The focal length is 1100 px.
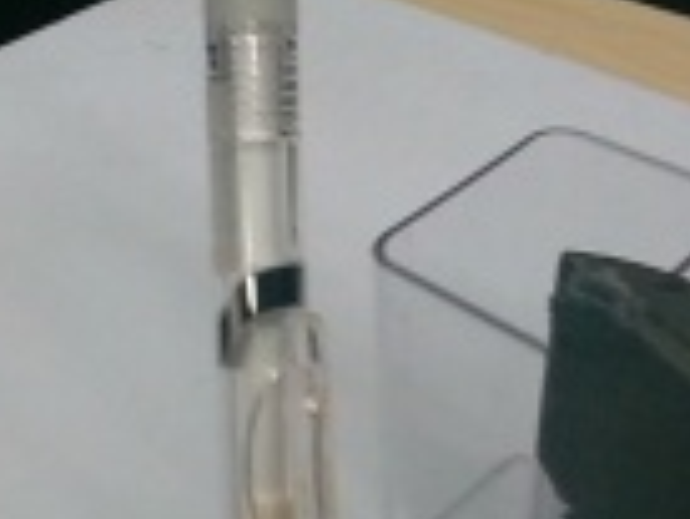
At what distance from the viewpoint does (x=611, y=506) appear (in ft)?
0.31

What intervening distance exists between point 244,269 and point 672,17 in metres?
0.46

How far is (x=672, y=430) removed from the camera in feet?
0.28

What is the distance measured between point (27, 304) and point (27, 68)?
0.564ft

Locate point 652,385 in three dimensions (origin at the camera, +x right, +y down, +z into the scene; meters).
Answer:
(0.023, 0.010, 0.088)

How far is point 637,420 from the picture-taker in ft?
0.30

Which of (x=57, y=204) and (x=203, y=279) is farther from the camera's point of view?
(x=57, y=204)

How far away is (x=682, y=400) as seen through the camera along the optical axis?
85 mm

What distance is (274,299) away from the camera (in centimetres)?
13.2

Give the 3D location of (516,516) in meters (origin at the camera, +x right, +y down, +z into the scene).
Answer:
(0.032, 0.050, 0.220)

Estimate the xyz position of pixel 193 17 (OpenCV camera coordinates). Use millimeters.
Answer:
(-74, -117, 525)

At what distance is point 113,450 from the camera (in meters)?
0.31

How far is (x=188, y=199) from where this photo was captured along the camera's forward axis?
0.41 metres

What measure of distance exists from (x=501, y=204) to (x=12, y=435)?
165 mm

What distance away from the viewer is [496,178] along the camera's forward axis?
23.4 cm

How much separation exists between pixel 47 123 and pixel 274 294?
347 millimetres

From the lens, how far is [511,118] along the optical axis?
445 millimetres

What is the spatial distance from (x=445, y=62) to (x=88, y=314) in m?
0.20

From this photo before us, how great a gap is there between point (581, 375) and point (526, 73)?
15.22 inches
